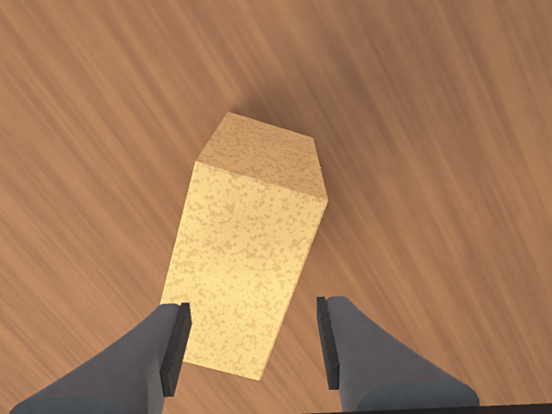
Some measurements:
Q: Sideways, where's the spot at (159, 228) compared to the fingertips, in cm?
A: 5.0 centimetres left to line up with the spot at (159, 228).
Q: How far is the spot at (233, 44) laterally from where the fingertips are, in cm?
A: Looks like 1.0 centimetres left.
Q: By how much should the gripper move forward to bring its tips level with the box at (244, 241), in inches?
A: Close to 0.7 inches.
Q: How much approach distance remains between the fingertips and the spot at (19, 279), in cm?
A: 10.4 centimetres forward.
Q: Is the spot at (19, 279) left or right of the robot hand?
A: I'd say left.
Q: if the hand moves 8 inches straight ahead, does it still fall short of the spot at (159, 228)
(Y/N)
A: N
